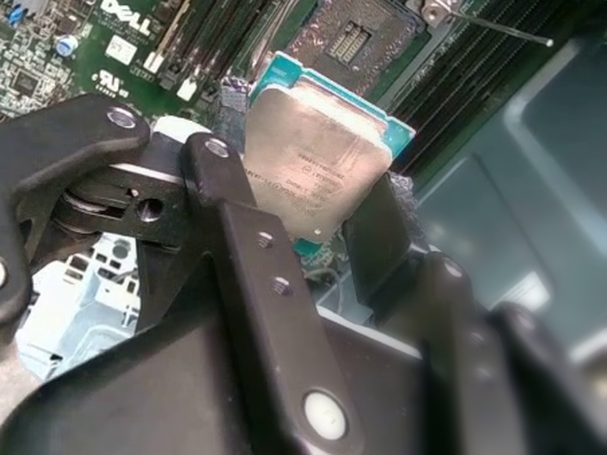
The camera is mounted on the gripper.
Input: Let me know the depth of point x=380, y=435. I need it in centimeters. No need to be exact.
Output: 7 centimeters
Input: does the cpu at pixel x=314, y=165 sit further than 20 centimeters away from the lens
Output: no
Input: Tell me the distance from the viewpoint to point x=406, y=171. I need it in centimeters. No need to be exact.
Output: 31 centimeters
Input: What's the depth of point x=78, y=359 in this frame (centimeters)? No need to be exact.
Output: 28 centimeters
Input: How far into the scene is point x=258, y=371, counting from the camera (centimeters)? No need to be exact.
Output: 6 centimeters
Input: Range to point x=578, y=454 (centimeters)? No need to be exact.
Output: 10 centimeters
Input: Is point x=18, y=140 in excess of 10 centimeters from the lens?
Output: no
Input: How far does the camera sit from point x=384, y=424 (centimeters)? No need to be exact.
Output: 8 centimeters
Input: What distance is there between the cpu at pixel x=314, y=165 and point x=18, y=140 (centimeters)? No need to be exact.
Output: 8 centimeters
